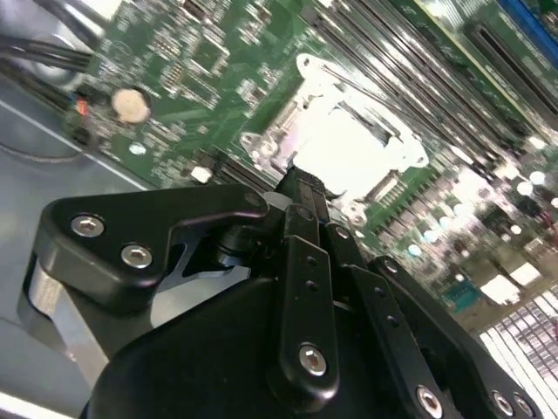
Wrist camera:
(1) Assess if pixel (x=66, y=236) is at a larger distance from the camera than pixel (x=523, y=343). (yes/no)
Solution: no
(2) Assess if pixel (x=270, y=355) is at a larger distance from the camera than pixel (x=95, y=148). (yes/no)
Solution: no
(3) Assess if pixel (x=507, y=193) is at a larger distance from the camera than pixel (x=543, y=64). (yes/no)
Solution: yes
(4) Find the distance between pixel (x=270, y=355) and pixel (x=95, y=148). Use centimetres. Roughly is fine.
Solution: 20 centimeters
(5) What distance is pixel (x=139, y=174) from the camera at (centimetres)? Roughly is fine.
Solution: 23 centimeters
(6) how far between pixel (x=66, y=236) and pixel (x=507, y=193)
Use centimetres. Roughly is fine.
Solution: 26 centimeters
